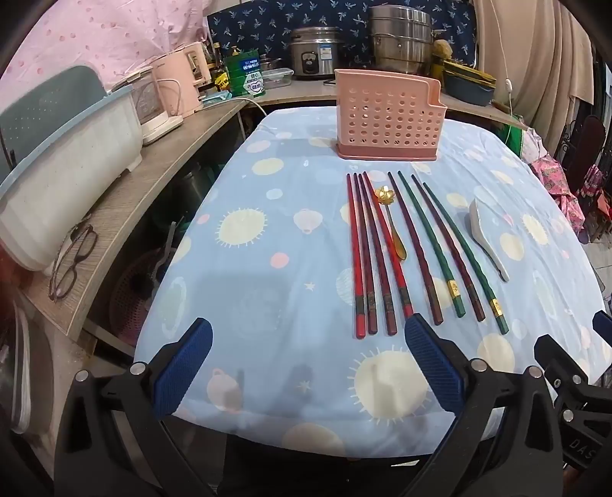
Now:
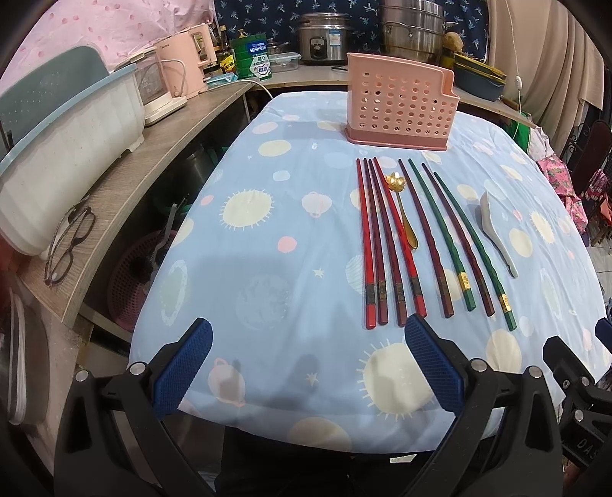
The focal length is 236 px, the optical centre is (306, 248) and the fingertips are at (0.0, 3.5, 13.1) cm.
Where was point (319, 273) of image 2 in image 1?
[310, 286]
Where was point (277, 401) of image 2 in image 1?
[273, 408]
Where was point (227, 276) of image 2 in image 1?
[223, 291]
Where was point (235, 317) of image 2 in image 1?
[232, 329]
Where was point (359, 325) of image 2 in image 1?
[349, 335]
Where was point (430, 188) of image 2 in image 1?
[419, 199]
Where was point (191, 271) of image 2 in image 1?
[189, 287]
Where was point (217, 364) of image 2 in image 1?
[214, 374]
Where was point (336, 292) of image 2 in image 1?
[327, 304]
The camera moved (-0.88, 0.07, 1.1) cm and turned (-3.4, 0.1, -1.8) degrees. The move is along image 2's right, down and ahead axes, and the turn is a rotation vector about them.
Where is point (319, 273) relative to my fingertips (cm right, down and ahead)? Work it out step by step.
Match in image 1: (310, 286)
Lens distortion: small
Corrected for the turn = (310, 286) rotated by (3.4, -0.1, 1.8) degrees = (309, 272)
Disparity in x = 309 - 319 = -10 px
Pixels from centre = 309 - 306 = 3 px
Depth = (focal length * move right - pixels from centre * move ahead) / disparity = (236 * (-0.88) - 3 * 1.1) / (-10) = (-207.68 - 3.3) / (-10) = -210.98 / (-10) = 21.1 cm
Right of the camera = (x - centre x) * depth / focal length = (319 - 306) * 21.1 / 236 = 1.2 cm
Down from the camera = (y - centre y) * depth / focal length = (273 - 248) * 21.1 / 236 = 2.2 cm
From the fingertips = (right, down, depth) - fingertips = (1.2, 2.2, 21.1) - (0.0, 3.5, 13.1) = (1.2, -1.3, 8.0) cm
Between the fingers? no
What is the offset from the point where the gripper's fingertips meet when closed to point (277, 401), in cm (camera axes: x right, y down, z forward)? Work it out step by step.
Match in image 1: (273, 408)
Lens distortion: too large to triangulate
Depth by eye: about 15.0 cm
Right of the camera: about -2.2 cm
Down from the camera: about 11.6 cm
From the fingertips = (right, down, depth) - fingertips = (-2.2, 11.6, 15.0) - (0.0, 3.5, 13.1) = (-2.2, 8.1, 1.9) cm
Between the fingers? no
